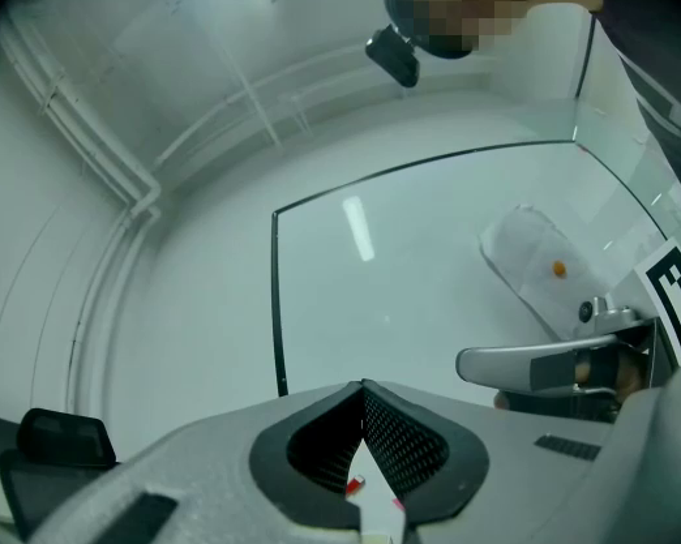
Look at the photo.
Q1. What distance separates the surface at column 316, row 316 from the camera (inches)? Number only.
A1. 13.9

Q2. The surface at column 429, row 333 to the surface at column 316, row 316, how far (inches)? Number only.
A2. 7.8

Q3. I'd like the distance from the camera to the surface at column 530, row 210. Report lengths in inches. Number only.
A3. 12.5

Q4. quick check: the surface at column 450, row 176 or the surface at column 265, row 145 closer to cam?
A4. surface at column 450, row 176

